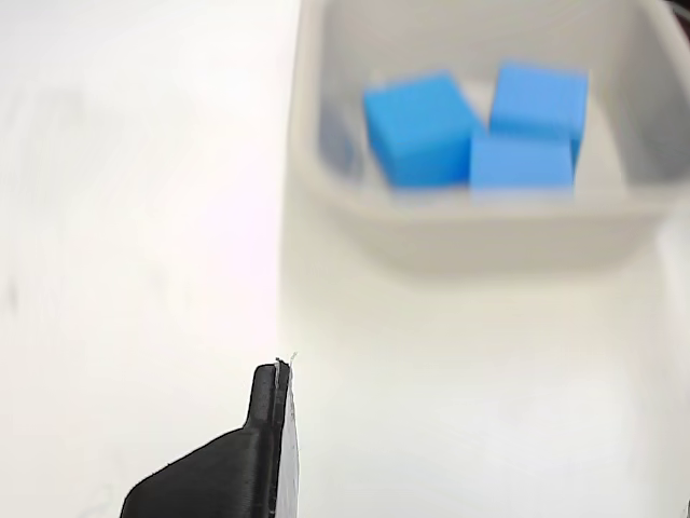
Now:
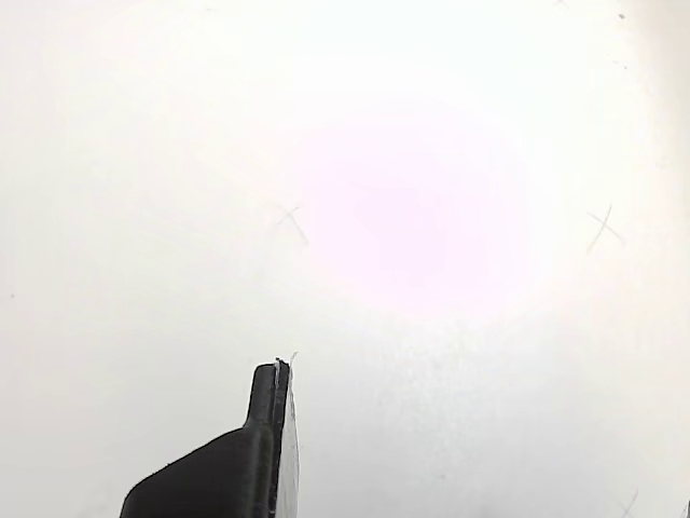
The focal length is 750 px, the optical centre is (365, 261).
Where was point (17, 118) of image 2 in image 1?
out of view
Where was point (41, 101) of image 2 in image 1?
out of view
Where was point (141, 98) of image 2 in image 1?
out of view
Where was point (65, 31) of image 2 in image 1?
out of view
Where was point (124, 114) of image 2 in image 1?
out of view
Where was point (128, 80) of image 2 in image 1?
out of view
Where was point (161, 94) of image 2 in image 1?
out of view
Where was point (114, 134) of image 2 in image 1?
out of view
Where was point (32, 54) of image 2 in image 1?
out of view
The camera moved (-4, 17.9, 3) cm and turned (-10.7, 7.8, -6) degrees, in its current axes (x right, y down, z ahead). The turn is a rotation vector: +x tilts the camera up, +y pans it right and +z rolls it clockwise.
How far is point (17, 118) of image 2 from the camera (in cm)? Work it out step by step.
Same point in image 1: out of view, so can't triangulate
Depth by eye ≈ 24.3 cm
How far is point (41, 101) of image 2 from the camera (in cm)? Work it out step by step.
Same point in image 1: out of view, so can't triangulate
Depth by eye ≈ 24.6 cm
